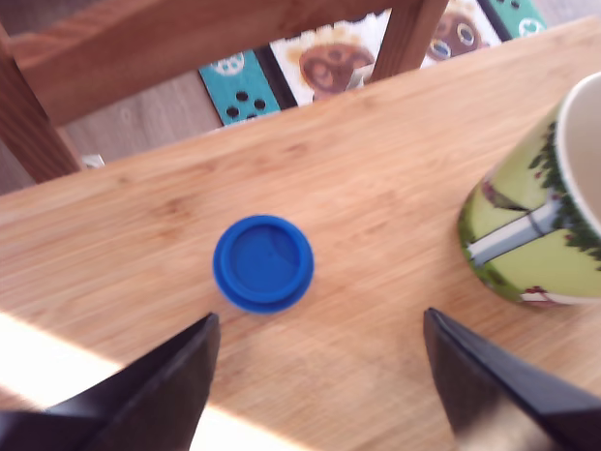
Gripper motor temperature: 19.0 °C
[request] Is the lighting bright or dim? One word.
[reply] Bright
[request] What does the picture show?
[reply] A gripper is over a wooden surface holding a small round plastic cap and a patterned cup.
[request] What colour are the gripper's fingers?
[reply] The gripper's fingers are black.
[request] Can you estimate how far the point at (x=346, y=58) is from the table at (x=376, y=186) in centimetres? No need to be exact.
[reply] 100 cm
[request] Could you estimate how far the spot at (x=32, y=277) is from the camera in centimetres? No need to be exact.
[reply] 18 cm
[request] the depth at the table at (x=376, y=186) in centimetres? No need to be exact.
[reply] 22 cm
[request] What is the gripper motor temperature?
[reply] 19.0 °C
